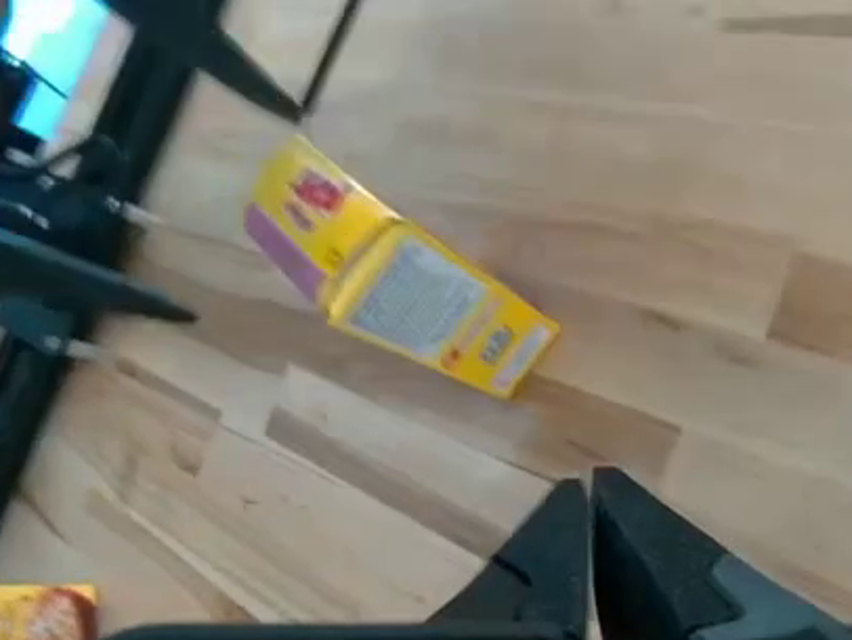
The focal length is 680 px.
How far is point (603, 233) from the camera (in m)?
0.32
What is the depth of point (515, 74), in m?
0.37
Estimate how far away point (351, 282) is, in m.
0.22
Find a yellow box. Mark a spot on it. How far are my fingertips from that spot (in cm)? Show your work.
Where the fingertips would meet: at (590, 494), depth ≈ 10.9 cm
Yellow box: at (401, 294), depth ≈ 23.7 cm
Forward = object depth - fingertip depth = 23.7 - 10.9 = 12.8 cm
Right of the fingertips ≈ -5.3 cm
Down from the fingertips ≈ -4.8 cm
Straight-line distance = √(forward² + right² + down²) = √(12.8² + (-5.3)² + (-4.8)²) = 14.7 cm
